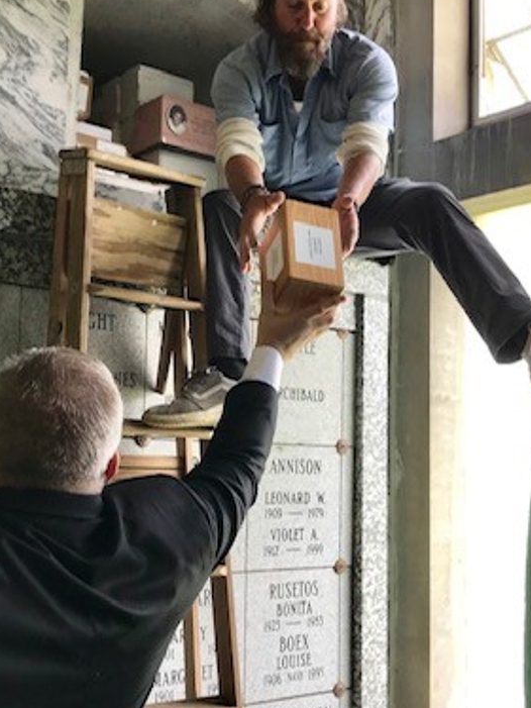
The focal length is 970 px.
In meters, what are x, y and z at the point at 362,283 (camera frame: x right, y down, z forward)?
(0.31, -0.22, 3.11)

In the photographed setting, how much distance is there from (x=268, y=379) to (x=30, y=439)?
1.71 feet

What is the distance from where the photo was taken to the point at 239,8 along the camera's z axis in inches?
131

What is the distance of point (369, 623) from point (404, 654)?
0.16m

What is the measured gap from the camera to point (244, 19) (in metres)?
3.45

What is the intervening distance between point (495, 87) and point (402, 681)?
191cm

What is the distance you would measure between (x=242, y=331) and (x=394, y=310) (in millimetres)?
891

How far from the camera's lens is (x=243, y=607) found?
2.78 m

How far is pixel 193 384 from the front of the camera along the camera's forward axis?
238 cm

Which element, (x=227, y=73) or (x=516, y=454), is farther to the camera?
(x=516, y=454)

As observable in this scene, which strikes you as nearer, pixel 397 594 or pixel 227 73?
pixel 227 73

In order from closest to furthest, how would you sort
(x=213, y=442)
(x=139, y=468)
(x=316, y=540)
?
(x=213, y=442) → (x=139, y=468) → (x=316, y=540)

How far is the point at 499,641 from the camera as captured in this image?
3.02 m

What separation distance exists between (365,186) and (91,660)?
139cm

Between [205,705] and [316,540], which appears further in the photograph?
[316,540]

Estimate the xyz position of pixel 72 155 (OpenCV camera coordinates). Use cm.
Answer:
(-48, -49, 240)

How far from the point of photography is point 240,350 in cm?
244

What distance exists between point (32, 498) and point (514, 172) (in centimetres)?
205

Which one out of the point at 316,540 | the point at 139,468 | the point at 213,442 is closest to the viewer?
the point at 213,442

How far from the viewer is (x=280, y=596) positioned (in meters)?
2.86

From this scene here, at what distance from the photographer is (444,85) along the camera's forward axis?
3144 millimetres

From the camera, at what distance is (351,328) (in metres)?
3.12

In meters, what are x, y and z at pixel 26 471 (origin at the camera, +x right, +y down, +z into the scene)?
(-0.32, 0.16, 1.29)
